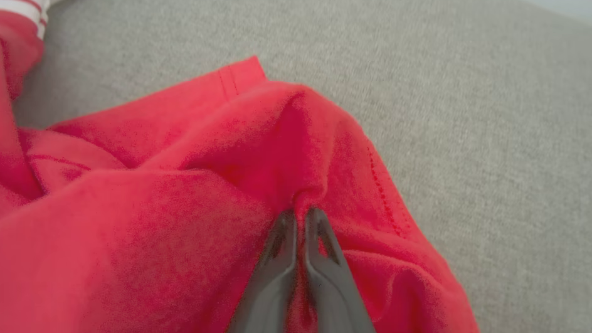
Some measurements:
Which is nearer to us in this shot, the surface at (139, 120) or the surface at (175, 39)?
The surface at (139, 120).
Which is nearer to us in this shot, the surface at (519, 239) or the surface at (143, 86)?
The surface at (519, 239).
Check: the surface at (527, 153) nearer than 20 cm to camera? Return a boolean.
True
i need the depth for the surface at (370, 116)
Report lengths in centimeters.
14.9 cm.
